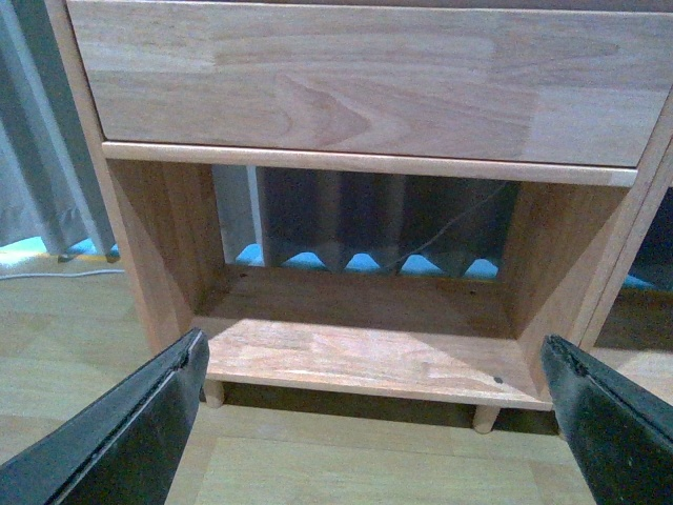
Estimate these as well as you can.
From where this photo was taken, how far away is the spot at pixel (187,121)?
Close to 41.6 centimeters.
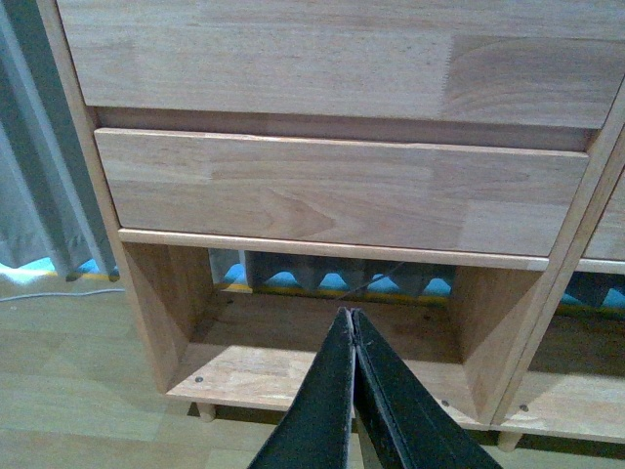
From where this photo was taken, how far away is the spot at pixel (465,211)?
Close to 43.7 centimeters.
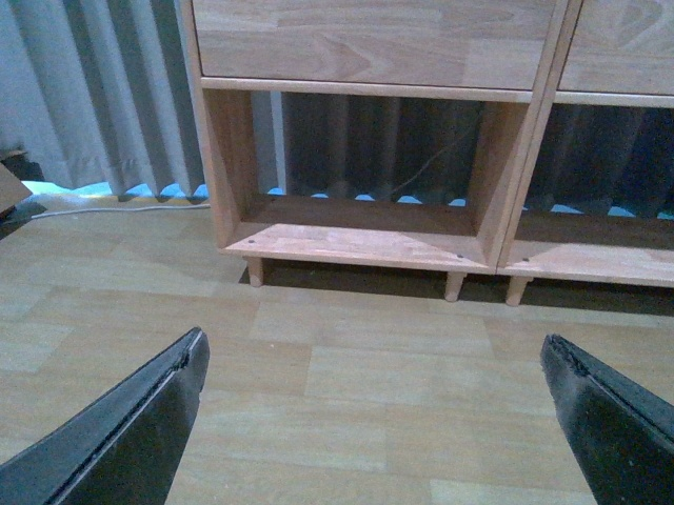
From where this photo was taken, how far away is the spot at pixel (434,92)?
Close to 68.4 centimeters.
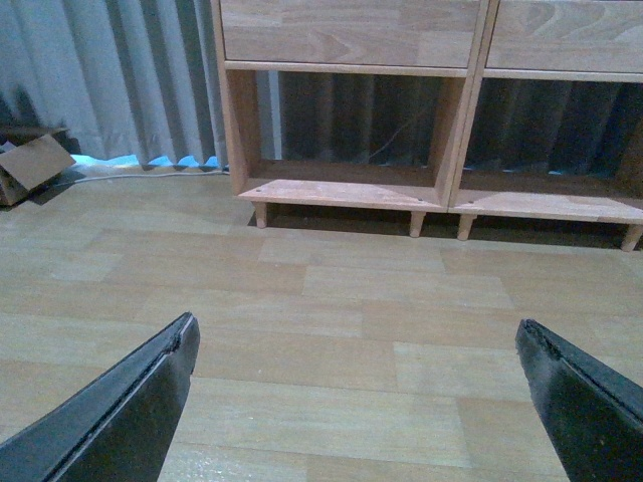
From where this photo was taken, how far away is the spot at pixel (134,88)?
Close to 137.2 centimeters.
